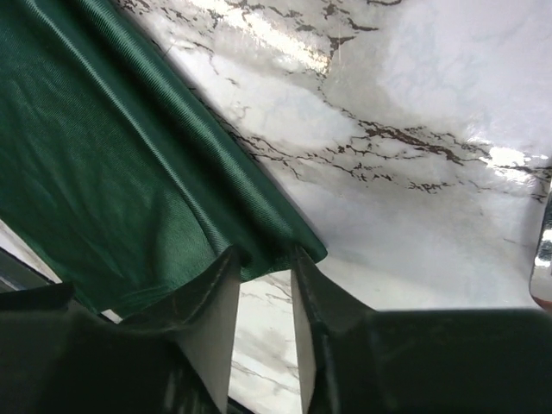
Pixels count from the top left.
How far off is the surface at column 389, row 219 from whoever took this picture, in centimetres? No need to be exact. 13 centimetres
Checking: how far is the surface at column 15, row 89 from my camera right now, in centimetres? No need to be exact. 17 centimetres
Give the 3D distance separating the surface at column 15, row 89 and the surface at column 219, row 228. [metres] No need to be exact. 0.13 metres
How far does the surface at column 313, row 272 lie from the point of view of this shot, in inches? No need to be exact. 4 inches
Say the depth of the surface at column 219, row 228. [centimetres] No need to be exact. 15 centimetres
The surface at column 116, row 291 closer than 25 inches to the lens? yes
